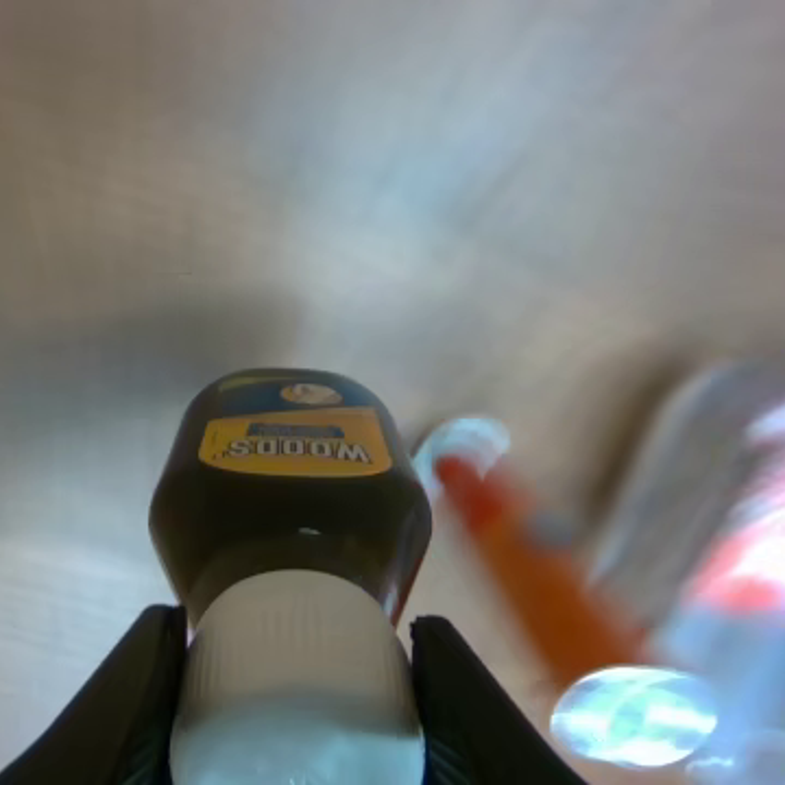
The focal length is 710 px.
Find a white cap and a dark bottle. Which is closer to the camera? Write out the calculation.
White cap: pixel (299, 716), depth: about 7.5 cm
Dark bottle: pixel (288, 491), depth: about 11.5 cm
Depths: 7.5 < 11.5
Closer to the camera: white cap
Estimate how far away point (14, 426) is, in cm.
25.7
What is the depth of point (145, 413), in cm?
26.0
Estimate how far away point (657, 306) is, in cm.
26.4
